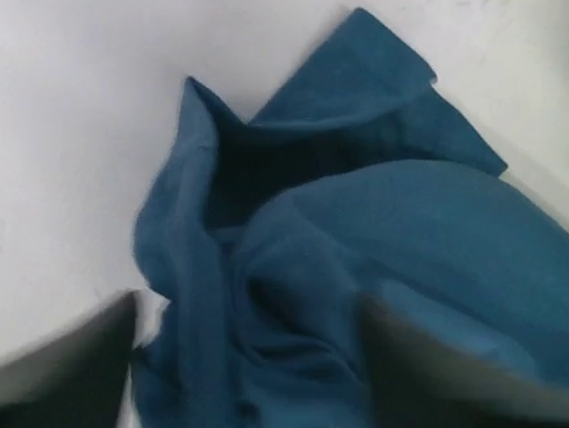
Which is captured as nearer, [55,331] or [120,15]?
[55,331]

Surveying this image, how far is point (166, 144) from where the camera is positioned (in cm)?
27.0

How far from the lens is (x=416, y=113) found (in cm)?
27.3

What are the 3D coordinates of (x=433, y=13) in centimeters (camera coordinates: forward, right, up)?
(27.2, 7.6, 10.2)

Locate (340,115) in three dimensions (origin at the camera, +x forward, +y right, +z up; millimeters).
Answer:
(262, 28, 49)

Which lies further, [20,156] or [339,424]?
[20,156]

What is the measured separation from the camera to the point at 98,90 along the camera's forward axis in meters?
0.27

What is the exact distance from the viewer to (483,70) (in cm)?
27.6

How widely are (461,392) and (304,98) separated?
0.641 feet

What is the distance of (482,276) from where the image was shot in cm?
25.1

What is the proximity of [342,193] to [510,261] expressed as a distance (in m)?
0.09

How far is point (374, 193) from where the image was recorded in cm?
23.8

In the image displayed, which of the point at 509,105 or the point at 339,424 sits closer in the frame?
the point at 339,424

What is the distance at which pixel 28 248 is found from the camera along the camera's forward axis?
27.1cm

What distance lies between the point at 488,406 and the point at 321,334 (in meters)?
0.12

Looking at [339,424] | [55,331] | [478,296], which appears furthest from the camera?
[478,296]

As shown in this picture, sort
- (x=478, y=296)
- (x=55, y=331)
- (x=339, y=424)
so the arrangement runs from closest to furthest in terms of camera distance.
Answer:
(x=55, y=331)
(x=339, y=424)
(x=478, y=296)

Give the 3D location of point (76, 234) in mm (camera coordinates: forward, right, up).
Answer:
(271, -114, -12)

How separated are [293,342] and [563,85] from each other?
20.0 centimetres

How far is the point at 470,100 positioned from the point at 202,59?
0.14m

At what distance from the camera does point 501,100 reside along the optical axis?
0.28 m

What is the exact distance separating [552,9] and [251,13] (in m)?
0.15

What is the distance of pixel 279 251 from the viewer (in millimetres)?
206
